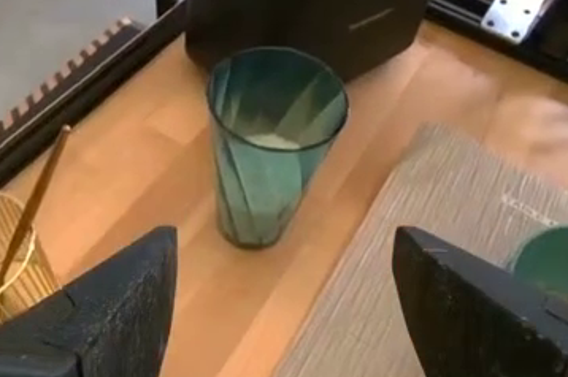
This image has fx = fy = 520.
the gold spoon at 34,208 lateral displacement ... 13.1cm to the left
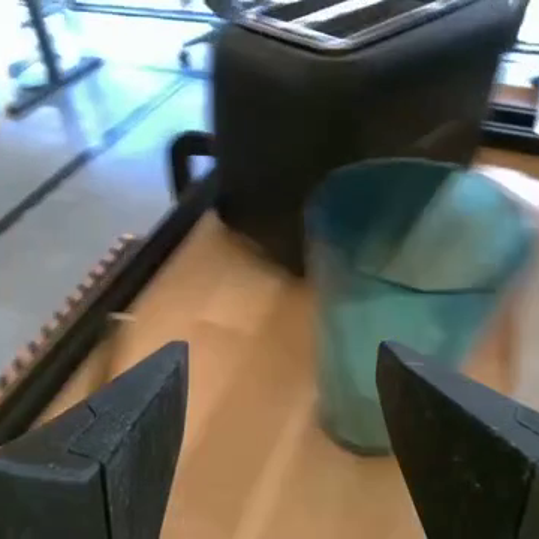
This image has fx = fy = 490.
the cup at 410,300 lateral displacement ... 5.5cm to the right
